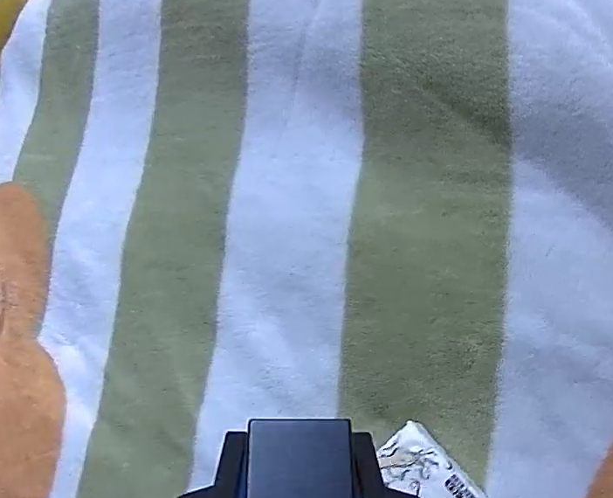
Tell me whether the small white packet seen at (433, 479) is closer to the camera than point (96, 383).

yes

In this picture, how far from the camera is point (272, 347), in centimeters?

25.7 centimeters

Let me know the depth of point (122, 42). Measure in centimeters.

34.5 centimeters

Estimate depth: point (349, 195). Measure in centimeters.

25.6 centimeters

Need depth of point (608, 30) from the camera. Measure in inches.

7.9 inches

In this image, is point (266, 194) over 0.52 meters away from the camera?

no

